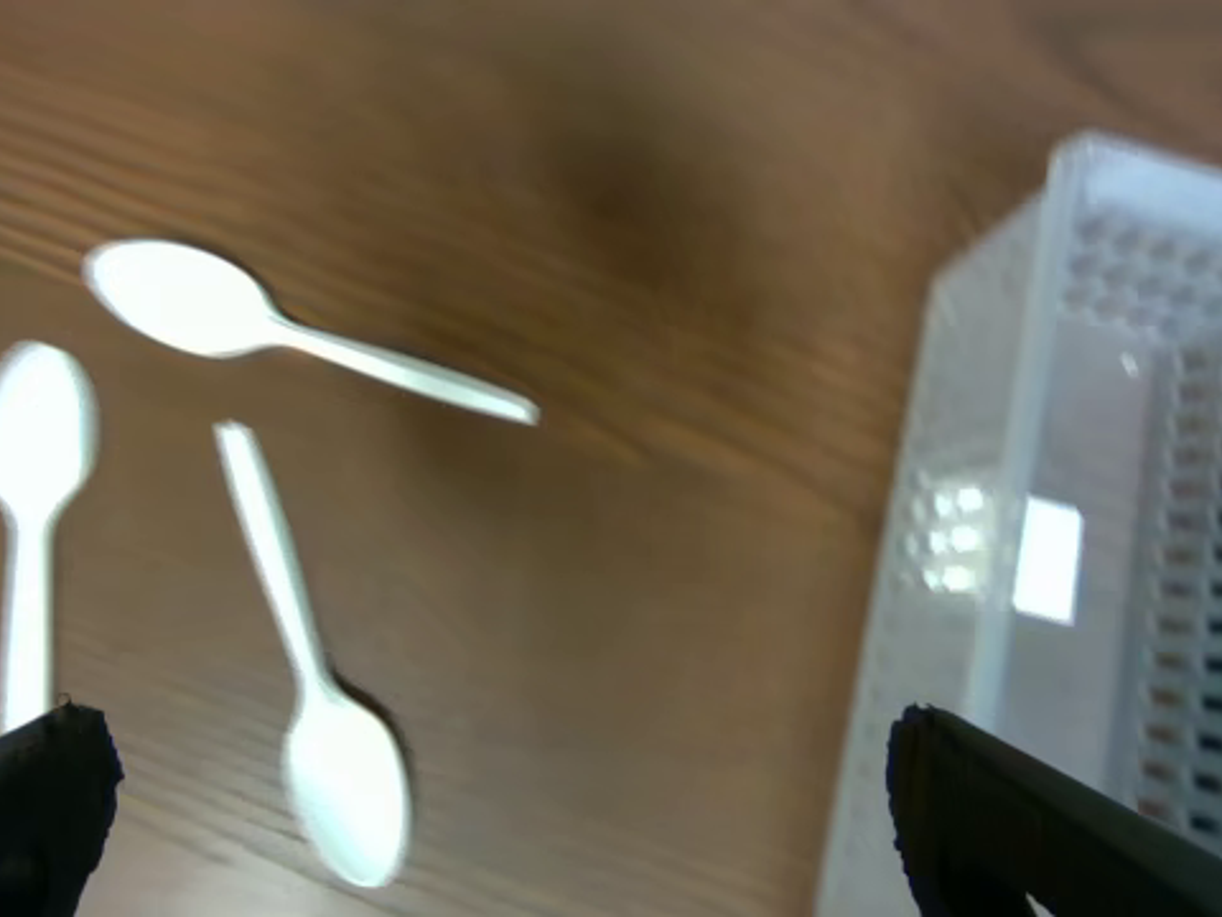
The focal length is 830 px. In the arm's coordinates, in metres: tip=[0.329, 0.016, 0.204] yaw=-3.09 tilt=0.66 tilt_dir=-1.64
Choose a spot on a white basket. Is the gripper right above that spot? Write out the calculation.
White basket: at (1088, 599)
Going straight down, the gripper lands at: (432, 669)
Error right in the image ≈ 0.259 m
Error up in the image ≈ 0.028 m
Image right, in the arm's axes = (cos(yaw), sin(yaw)) = (cos(-3.09), sin(-3.09)) = (-0.999, -0.052)
Image up, in the arm's axes = (-sin(yaw), cos(yaw)) = (0.052, -0.999)
Move = error right · image right + error up · image up = 0.259 · (-0.999, -0.052) + 0.028 · (0.052, -0.999) = (-0.257, -0.041) m
Goal = tip + move = (0.329, 0.016) + (-0.257, -0.041) = (0.072, -0.025) m
Length of the move = √((-0.257)² + (-0.041)²) = 0.260 m
Lined up (within 0.02 m)? 0.260 ≥ 0.02, so no
